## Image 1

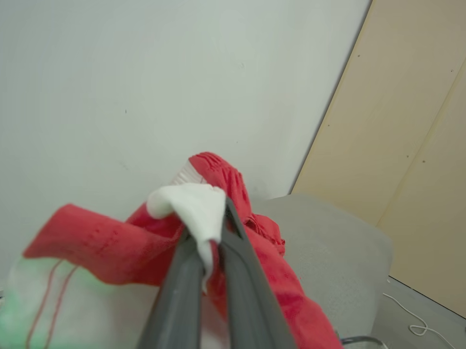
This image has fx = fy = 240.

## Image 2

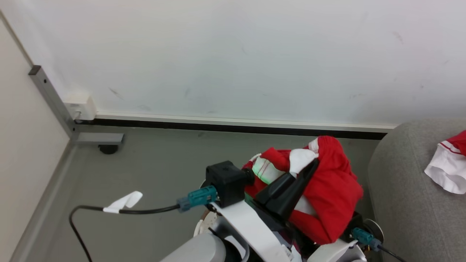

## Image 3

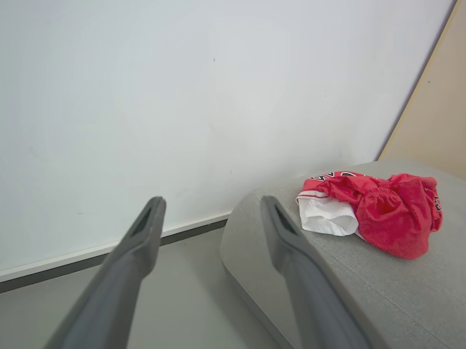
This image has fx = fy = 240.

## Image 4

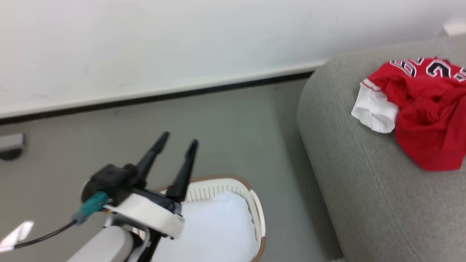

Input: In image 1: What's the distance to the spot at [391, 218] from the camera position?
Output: 1.45m
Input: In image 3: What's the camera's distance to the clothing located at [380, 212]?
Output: 0.45m
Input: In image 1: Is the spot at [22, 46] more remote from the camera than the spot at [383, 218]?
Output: No
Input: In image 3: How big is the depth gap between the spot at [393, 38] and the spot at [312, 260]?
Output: 1.03m
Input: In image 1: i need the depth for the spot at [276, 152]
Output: 1.42m
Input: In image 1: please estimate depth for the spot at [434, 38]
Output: 1.25m
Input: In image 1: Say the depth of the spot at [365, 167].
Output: 1.50m
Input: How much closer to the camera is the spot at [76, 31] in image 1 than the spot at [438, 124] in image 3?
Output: 0.83m
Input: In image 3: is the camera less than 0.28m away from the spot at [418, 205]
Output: No
